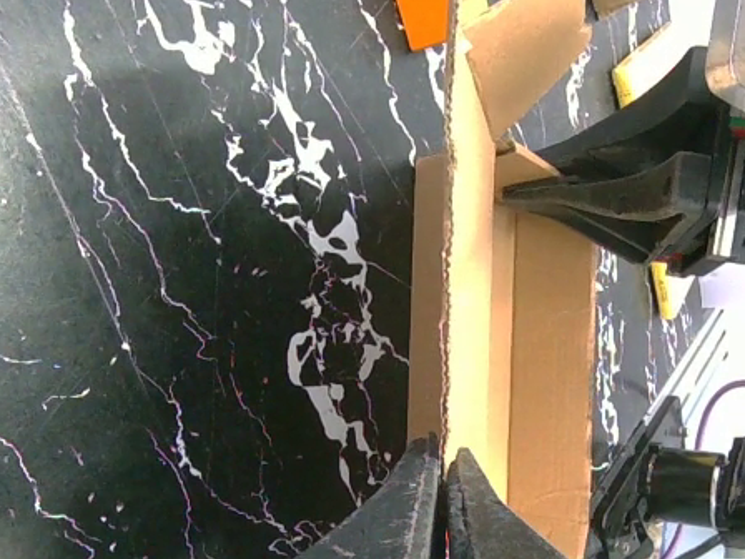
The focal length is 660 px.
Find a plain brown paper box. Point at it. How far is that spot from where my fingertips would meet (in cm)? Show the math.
Where the fingertips would meet: pixel (442, 460), depth ≈ 14.9 cm
Plain brown paper box: pixel (504, 277), depth ≈ 32.3 cm
Forward = object depth - fingertip depth = 32.3 - 14.9 = 17.4 cm
Right of the fingertips ≈ 2.9 cm
Down from the fingertips ≈ -6.8 cm
Total distance = √(forward² + right² + down²) = √(17.4² + 2.9² + (-6.8)²) = 18.9 cm
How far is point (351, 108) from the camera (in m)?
0.266
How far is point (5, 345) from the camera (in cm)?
16.7
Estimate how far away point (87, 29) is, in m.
0.181
